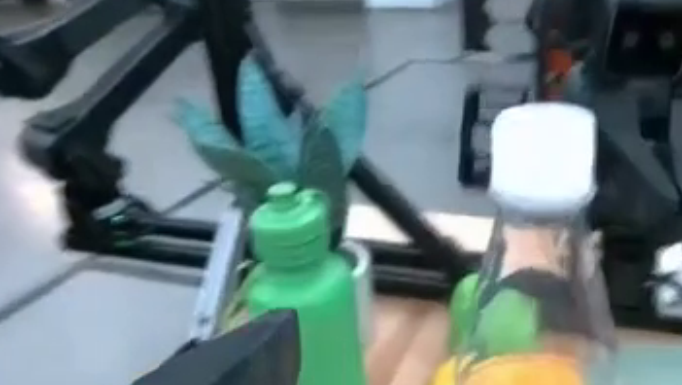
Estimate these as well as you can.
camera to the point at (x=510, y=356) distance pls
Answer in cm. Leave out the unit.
19.9
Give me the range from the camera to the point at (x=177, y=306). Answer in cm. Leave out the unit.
74.7
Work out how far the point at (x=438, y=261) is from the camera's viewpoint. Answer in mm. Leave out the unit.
582
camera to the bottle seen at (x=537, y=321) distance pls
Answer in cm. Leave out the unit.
19.0
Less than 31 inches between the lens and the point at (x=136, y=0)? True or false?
true
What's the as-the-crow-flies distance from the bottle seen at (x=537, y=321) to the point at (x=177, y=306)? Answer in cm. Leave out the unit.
61.5
